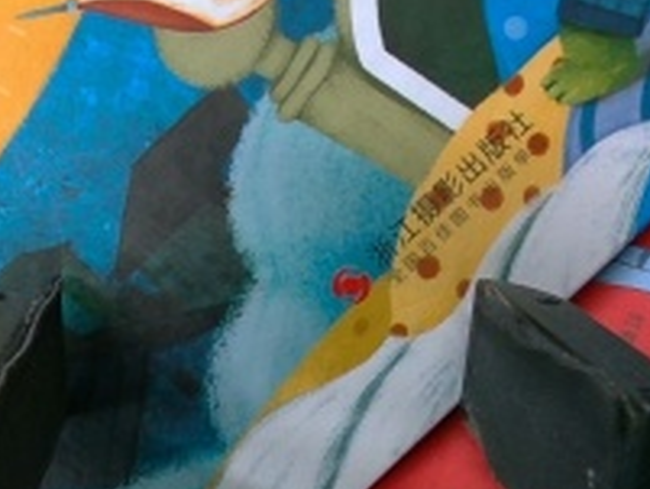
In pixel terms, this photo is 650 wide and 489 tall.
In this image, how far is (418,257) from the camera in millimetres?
123

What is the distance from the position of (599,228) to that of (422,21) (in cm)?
4.5

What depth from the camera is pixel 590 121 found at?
12.6 cm

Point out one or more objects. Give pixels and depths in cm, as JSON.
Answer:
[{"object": "cover", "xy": [8, 85], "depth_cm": 12.3}]

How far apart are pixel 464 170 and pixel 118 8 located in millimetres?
68

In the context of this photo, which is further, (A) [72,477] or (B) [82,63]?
(B) [82,63]

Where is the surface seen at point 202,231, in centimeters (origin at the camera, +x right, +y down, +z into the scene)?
(-2.1, -0.2, 12.0)

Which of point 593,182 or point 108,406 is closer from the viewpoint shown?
point 108,406

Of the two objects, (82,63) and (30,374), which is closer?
(30,374)

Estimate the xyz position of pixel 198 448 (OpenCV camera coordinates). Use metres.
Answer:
(-0.022, 0.035, 0.117)

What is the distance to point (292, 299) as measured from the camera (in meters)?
0.121

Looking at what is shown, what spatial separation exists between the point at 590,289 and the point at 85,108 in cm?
9.1

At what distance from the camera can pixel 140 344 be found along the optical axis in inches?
4.27

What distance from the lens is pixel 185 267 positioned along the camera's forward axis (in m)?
0.119

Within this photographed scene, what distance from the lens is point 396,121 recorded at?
0.124 meters

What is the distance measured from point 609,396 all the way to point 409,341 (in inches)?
2.00

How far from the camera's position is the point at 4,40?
12.4 centimetres

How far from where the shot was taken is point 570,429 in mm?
74
